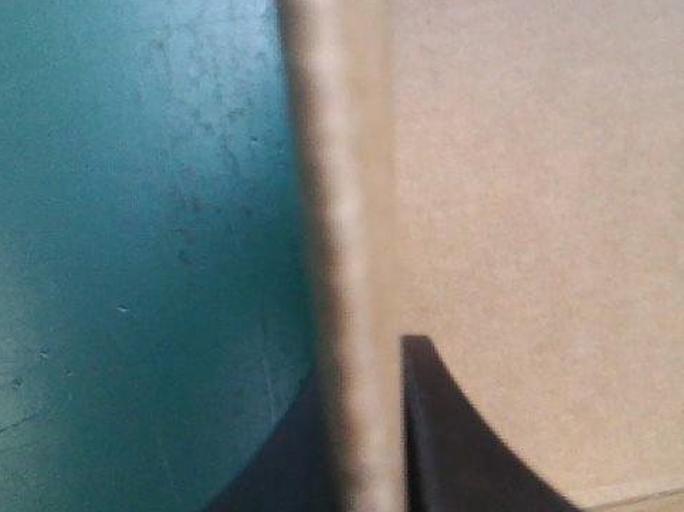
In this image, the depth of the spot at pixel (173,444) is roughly 27 cm.
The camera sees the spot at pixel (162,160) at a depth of 26 cm.
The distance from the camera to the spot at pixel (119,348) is 26 cm.
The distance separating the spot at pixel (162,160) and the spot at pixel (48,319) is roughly 7 cm.
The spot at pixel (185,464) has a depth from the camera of 27 cm.
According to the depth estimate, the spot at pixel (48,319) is 26 cm from the camera.
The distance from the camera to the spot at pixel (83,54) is 26 cm.
